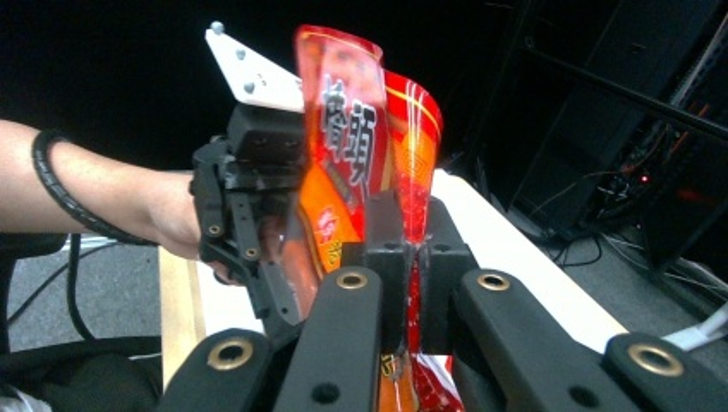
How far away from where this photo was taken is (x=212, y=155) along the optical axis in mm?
221

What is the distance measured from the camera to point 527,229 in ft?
5.719

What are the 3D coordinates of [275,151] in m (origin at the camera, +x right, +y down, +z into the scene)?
(-0.052, -0.031, 0.221)

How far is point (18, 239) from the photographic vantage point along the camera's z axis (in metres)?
0.391

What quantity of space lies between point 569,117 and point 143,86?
150.0 cm

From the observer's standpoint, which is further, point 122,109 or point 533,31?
point 533,31

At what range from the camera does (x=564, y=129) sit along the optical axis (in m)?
1.489

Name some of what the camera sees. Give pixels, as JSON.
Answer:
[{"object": "bag", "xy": [370, 146]}]

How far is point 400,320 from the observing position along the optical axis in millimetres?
82

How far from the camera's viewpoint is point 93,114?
1067 millimetres

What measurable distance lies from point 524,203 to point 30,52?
5.788 feet

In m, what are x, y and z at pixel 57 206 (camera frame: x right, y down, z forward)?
(-0.237, 0.001, 0.288)

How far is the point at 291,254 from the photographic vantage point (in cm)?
17.6

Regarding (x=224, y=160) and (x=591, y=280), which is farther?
(x=591, y=280)

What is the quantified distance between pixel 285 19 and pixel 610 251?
1791 mm

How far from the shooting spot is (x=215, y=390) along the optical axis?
0.163 feet

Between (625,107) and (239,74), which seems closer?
(239,74)

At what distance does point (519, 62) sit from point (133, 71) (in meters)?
1.323
